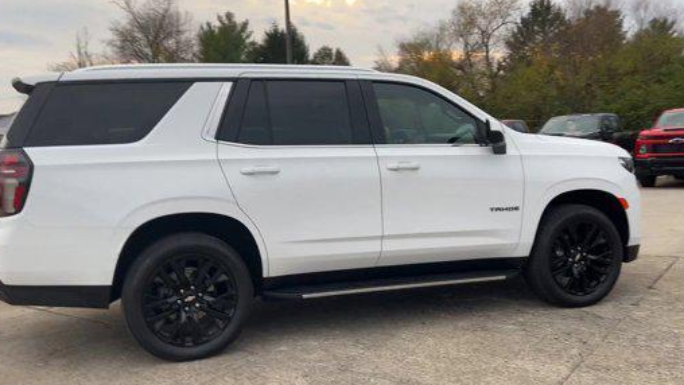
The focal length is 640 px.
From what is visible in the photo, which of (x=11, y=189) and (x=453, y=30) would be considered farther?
(x=453, y=30)

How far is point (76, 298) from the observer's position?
4008 mm

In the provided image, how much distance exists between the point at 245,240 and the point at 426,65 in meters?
35.6

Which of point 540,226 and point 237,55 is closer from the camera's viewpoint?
point 540,226

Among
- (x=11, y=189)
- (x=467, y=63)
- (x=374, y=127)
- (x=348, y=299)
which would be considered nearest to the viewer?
(x=11, y=189)

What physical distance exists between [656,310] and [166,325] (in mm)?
3697

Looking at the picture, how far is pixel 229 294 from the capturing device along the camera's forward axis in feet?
14.1

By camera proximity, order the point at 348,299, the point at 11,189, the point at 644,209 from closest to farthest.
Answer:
the point at 11,189
the point at 348,299
the point at 644,209

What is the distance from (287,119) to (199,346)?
1.66 meters

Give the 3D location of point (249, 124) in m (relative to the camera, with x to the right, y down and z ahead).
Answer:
(-0.63, -0.47, 4.38)

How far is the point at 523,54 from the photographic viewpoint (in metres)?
36.5

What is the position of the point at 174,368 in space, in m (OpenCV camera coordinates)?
(-1.09, 1.14, 4.16)

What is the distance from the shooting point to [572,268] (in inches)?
203

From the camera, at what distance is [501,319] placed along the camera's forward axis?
16.2ft

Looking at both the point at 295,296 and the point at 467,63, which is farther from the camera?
the point at 467,63

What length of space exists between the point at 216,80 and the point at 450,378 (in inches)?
97.1

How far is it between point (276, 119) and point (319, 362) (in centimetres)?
167

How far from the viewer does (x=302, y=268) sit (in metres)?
4.47

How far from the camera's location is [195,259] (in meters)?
4.22

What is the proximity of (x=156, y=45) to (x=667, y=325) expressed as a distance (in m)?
31.7

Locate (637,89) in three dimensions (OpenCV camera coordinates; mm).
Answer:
(10186, -3559, 22280)

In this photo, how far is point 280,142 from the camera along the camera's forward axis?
4420 millimetres

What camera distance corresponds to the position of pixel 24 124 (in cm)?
396
